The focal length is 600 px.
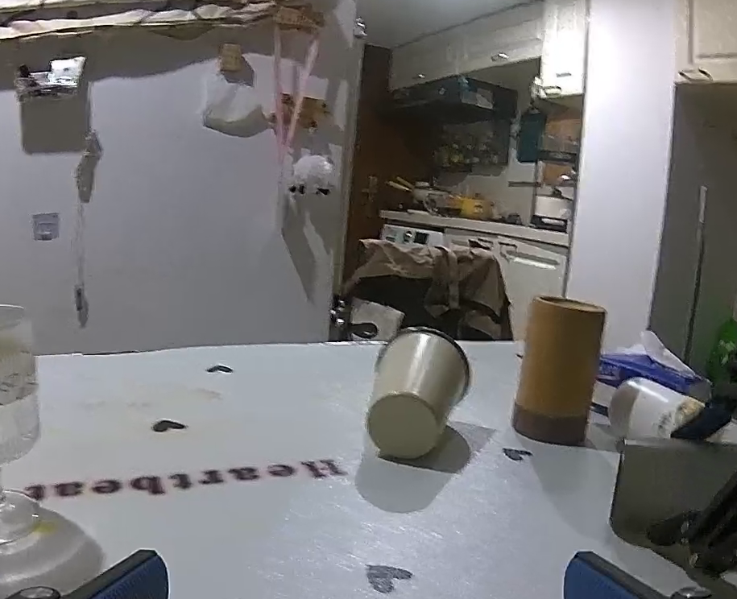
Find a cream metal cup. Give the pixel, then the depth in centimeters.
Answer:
[418, 402], 41.1 centimeters

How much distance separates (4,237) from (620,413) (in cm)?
114.2

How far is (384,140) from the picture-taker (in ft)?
11.658

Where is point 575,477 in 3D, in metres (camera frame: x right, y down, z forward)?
(0.156, 0.128, 0.417)

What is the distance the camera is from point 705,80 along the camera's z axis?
1.520 meters

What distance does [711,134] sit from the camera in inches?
68.31

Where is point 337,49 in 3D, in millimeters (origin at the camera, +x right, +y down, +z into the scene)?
(-68, -569, 1278)

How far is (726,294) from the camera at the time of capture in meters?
1.881

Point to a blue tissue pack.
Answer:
(650, 370)

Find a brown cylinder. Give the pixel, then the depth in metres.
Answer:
(557, 370), 0.480 metres

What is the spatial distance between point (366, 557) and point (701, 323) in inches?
75.45

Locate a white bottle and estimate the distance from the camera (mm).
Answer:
[654,411], 446 mm

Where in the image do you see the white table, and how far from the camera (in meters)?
(287, 537), 0.308 meters

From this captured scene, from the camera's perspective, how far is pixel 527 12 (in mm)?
2348

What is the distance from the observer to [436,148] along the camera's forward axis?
3668mm

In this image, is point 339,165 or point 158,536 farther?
point 339,165

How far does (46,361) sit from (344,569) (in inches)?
18.84

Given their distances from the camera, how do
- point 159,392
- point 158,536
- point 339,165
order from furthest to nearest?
1. point 339,165
2. point 159,392
3. point 158,536

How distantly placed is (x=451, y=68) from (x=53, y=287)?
2377mm

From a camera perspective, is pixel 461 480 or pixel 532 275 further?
pixel 532 275

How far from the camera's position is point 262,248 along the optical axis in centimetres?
130.0

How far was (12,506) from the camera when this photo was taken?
0.288 meters
